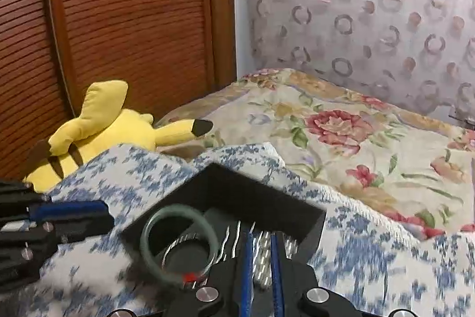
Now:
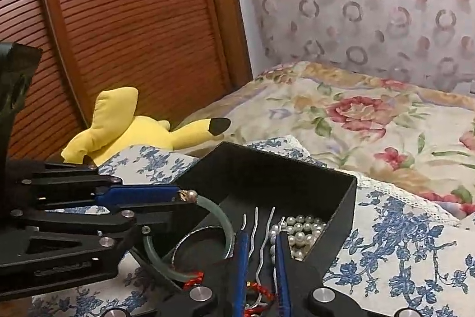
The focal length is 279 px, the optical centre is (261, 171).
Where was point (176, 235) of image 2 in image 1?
[165, 238]
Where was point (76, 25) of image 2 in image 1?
[74, 10]
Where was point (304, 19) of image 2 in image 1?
[295, 25]
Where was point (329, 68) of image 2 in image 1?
[313, 78]
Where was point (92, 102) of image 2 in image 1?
[81, 89]
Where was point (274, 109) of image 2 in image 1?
[255, 114]
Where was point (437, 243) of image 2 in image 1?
[389, 268]
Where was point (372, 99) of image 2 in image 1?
[350, 114]
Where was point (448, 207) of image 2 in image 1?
[410, 229]
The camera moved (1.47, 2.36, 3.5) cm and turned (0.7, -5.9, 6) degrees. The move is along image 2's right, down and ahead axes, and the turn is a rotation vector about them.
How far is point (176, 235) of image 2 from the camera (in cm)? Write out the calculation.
In image 1: (165, 238)
Lens distortion: too large to triangulate
Depth ~ 22.9 cm
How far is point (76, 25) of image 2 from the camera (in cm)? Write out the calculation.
In image 1: (74, 10)
Lens distortion: too large to triangulate
Depth ~ 62.1 cm
